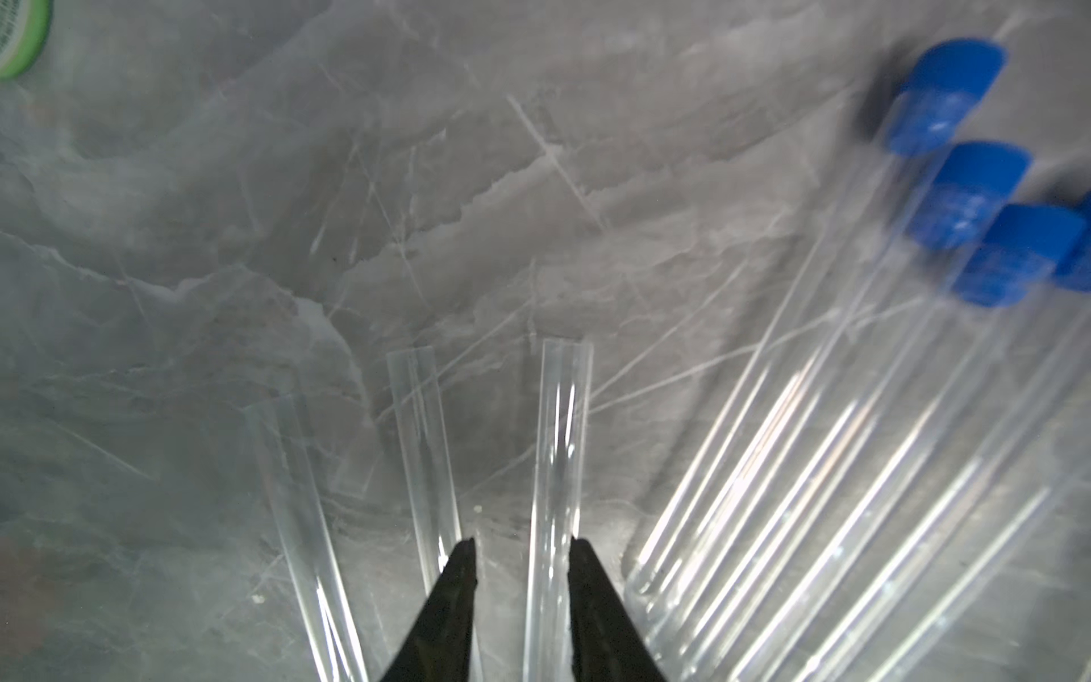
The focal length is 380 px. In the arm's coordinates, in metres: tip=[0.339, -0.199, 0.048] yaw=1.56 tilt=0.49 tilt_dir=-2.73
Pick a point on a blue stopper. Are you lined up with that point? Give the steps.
Blue stopper: at (952, 74)
Where the gripper would land: (554, 502)
Offset right in the image ≈ 0.093 m
Offset up in the image ≈ 0.106 m
Image right, in the arm's axes = (cos(yaw), sin(yaw)) = (cos(1.56), sin(1.56)) = (0.011, 1.000)
Image up, in the arm's axes = (-sin(yaw), cos(yaw)) = (-1.000, 0.011)
Move = offset right * image right + offset up * image up = 0.093 * (0.011, 1.000) + 0.106 * (-1.000, 0.011) = (-0.105, 0.094) m
Goal = tip + move = (0.339, -0.199) + (-0.105, 0.094) = (0.234, -0.105) m
Distance to move = sqrt((-0.105)^2 + 0.094^2) = 0.141 m
Lined up (within 0.02 m)? 0.141 >= 0.02, so no
